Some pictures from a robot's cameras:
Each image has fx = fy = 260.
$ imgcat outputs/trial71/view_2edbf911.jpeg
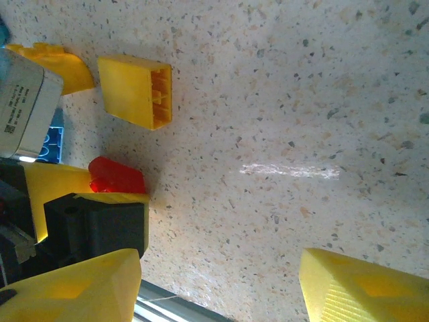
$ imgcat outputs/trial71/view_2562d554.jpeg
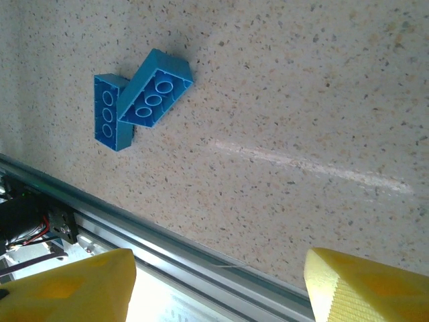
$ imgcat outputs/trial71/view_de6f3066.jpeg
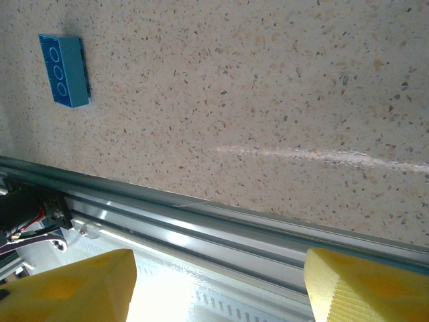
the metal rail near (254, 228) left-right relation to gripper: right
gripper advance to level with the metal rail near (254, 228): 12cm
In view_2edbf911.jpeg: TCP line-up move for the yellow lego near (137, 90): 4cm left / 5cm up
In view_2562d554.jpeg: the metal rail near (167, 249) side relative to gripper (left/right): left
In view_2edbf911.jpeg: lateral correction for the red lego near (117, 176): left
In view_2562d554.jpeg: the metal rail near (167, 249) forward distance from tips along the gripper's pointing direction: 16cm
